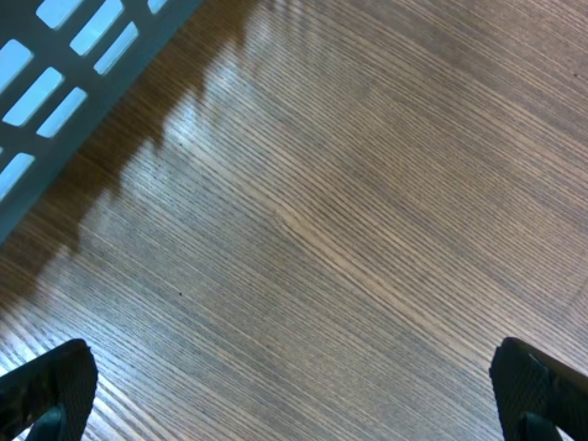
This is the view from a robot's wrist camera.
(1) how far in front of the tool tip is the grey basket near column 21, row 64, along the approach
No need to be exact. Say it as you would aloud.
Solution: Three inches
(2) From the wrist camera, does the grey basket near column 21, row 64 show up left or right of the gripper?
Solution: Left
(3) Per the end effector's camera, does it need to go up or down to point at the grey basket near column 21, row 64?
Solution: Up
